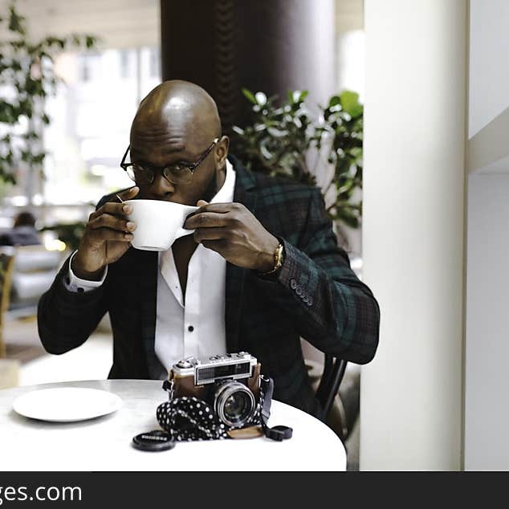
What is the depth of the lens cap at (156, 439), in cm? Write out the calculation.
Edge pixels: (131, 443), (176, 441)
Physical size ≈ 6.3 cm
Size in the image = √((176 − 131)² + (443 − 441)²) = 45 px
Focal length ≈ 660 px
Distance = focal length × physical size / size in the image = 660 × 6.3 / 45 = 92.4 cm
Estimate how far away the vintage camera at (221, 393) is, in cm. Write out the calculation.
Edge pixels: (168, 390), (259, 390)
Physical size ≈ 13.8 cm
Size in the image = 259 − 168 = 91 px
Distance = focal length × physical size / size in the image = 660 × 13.8 / 91 = 100.1 cm
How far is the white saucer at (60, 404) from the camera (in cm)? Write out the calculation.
Edge pixels: (12, 404), (121, 404)
Physical size ≈ 18.4 cm
Size in the image = 121 − 12 = 109 px
Distance = focal length × physical size / size in the image = 660 × 18.4 / 109 = 111.4 cm
